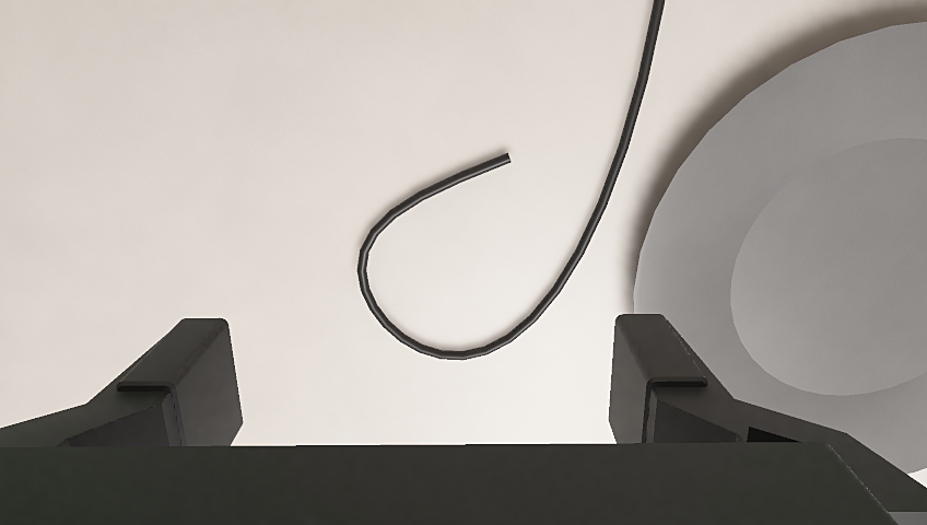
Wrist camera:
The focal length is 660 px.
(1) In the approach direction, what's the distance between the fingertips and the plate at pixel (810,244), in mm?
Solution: Roughly 197mm.
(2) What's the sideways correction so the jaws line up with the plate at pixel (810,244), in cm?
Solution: Right: 17.6cm.
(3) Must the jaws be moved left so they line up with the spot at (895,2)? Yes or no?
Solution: No.
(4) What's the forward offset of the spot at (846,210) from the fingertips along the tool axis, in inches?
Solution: Roughly 7.7in.
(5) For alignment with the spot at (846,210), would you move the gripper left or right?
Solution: Right.
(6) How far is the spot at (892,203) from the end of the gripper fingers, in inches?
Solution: Roughly 11.4in.
